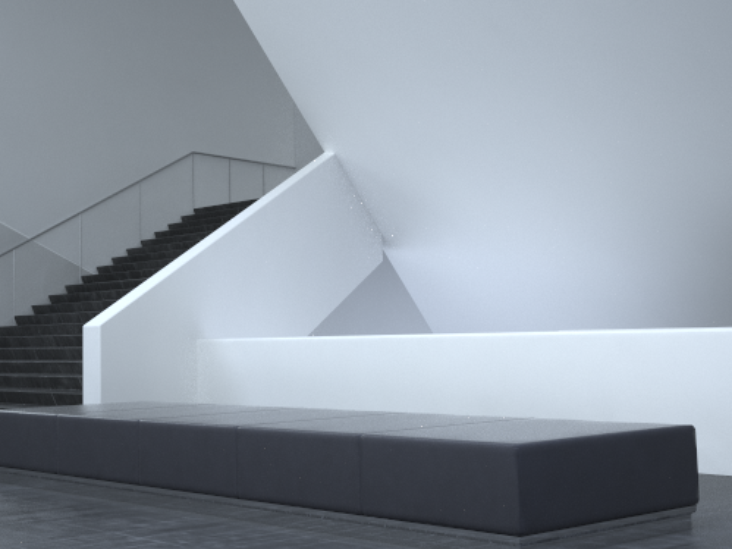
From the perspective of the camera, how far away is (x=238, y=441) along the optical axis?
805 cm

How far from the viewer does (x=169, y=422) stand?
8.67m

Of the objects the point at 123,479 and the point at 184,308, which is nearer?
the point at 123,479

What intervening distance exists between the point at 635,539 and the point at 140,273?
15.0 meters

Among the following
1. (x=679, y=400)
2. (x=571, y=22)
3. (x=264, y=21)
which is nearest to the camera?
(x=679, y=400)

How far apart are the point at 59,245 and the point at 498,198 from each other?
8787 mm

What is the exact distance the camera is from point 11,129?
69.6 feet

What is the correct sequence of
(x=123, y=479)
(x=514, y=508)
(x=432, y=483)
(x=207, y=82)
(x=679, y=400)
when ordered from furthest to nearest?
1. (x=207, y=82)
2. (x=679, y=400)
3. (x=123, y=479)
4. (x=432, y=483)
5. (x=514, y=508)

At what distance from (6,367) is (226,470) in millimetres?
10867

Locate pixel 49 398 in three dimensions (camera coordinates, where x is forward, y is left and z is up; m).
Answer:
(15.68, 3.80, -1.48)

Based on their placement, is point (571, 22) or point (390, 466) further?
point (571, 22)

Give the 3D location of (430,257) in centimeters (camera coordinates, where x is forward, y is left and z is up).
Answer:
(1974, -98, 26)

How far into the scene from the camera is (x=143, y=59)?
944 inches

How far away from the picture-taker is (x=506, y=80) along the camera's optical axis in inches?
555

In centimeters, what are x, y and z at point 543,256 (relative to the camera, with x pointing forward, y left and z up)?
(1720, -234, 25)

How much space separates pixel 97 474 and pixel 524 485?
3.99m

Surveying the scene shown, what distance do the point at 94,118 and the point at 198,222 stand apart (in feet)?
8.68

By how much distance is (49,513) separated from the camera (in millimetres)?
8627

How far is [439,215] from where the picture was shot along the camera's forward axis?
18218 mm

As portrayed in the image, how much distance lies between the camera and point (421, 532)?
6886mm

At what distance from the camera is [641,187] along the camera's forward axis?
14.2 metres

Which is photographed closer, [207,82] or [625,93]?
[625,93]

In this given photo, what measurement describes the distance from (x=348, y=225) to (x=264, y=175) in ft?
27.0
